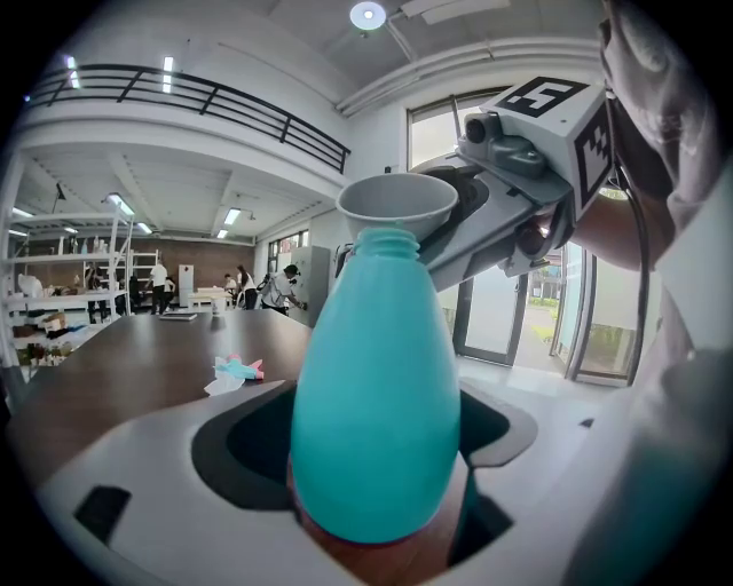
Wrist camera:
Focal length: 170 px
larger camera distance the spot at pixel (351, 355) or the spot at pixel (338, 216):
The spot at pixel (338, 216).
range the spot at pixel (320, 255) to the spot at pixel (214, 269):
4.48 meters.
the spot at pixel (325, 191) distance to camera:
2.49 meters.
